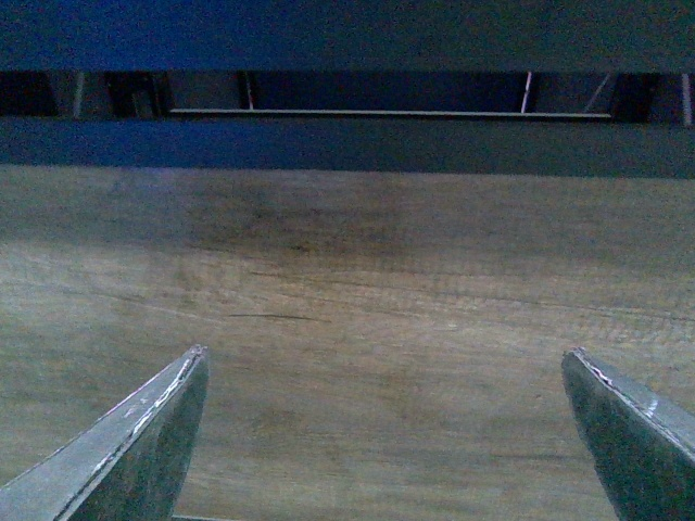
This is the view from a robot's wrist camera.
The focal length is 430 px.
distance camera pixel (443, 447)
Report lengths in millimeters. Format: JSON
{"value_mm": 342}

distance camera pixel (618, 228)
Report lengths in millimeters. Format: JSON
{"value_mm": 236}

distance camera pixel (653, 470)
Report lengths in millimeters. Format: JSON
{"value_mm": 75}

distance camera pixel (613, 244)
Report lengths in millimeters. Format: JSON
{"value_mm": 242}

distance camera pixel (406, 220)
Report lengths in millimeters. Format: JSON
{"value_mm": 246}

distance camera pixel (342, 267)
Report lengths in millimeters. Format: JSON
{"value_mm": 265}

